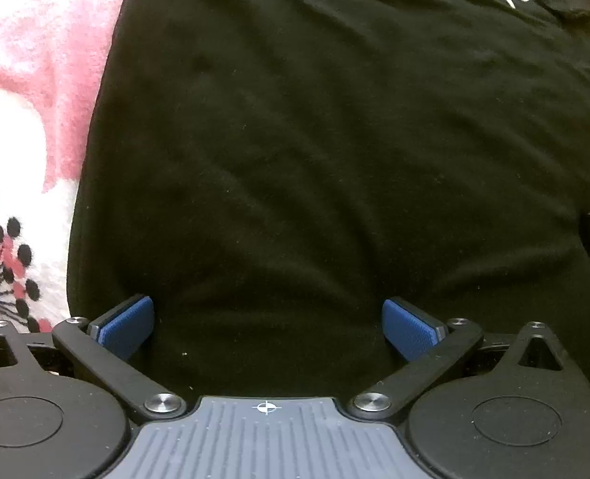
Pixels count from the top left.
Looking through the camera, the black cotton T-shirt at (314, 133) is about 16.1 cm away.
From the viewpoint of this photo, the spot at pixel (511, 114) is 17.0 cm away.
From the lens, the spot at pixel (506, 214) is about 16.2 cm away.
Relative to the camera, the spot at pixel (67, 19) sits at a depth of 16.0 cm.
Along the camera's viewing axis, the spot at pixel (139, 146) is 15.4 cm out.
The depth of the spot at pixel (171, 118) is 15.7 cm.
